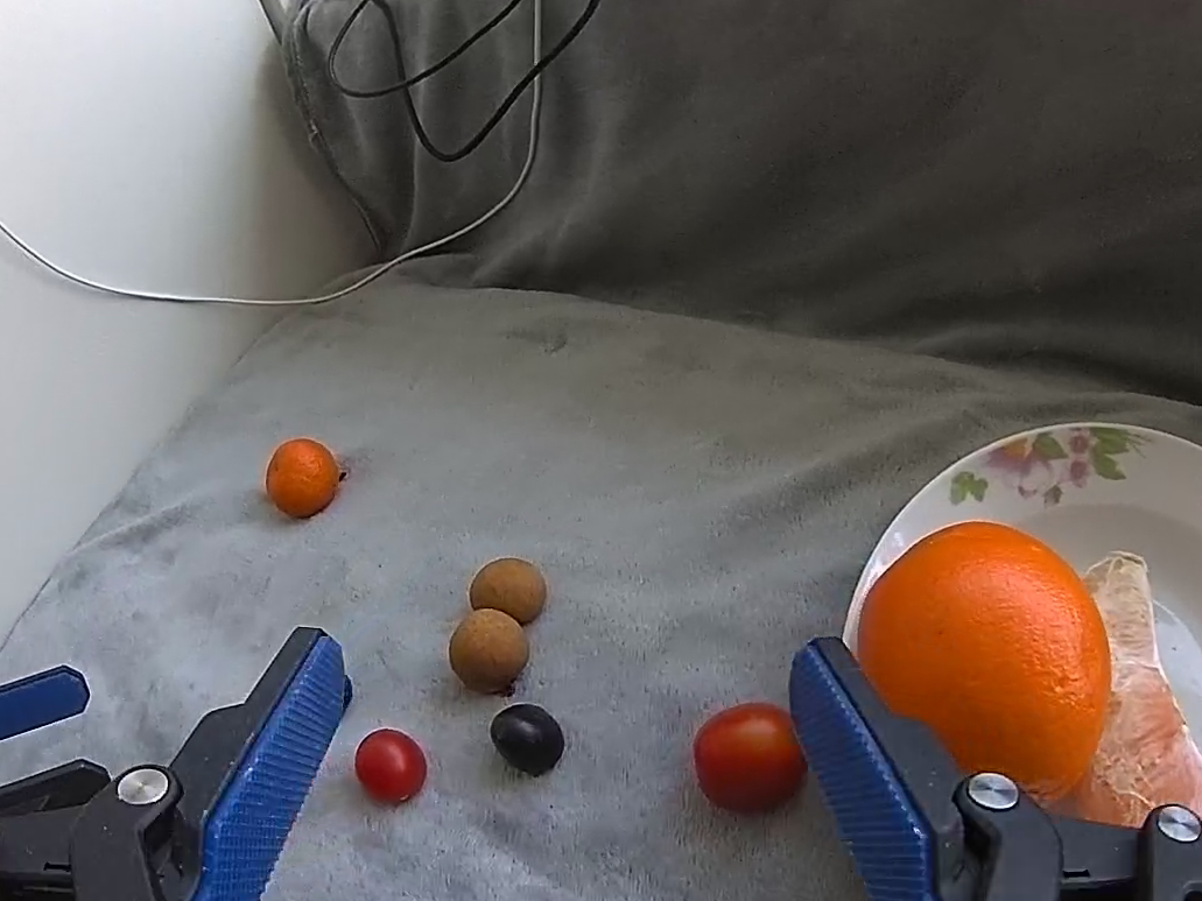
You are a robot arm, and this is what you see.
Reading the image from its left edge, does the small brown fruit at pixel (487,647) come later than the cherry tomato at pixel (746,758)? Answer: no
If this camera image were flipped horizontally once, which side of the cherry tomato at pixel (746,758) would the small brown fruit at pixel (487,647) be on: right or left? Answer: right
